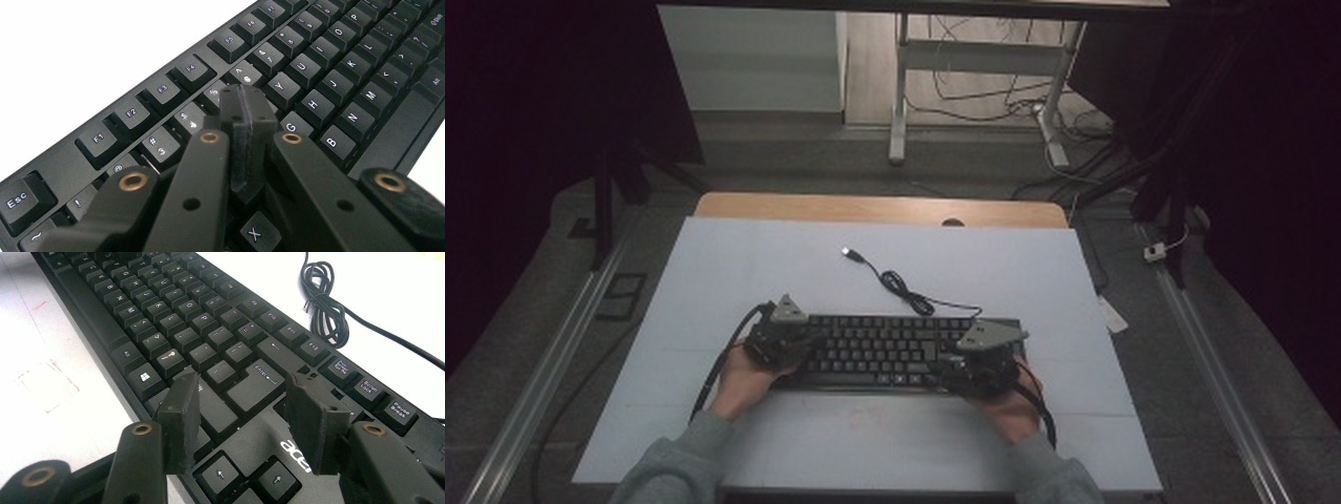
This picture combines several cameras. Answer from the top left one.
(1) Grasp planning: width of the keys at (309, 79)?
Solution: 1.6cm
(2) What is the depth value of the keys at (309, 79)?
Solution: 12.2cm
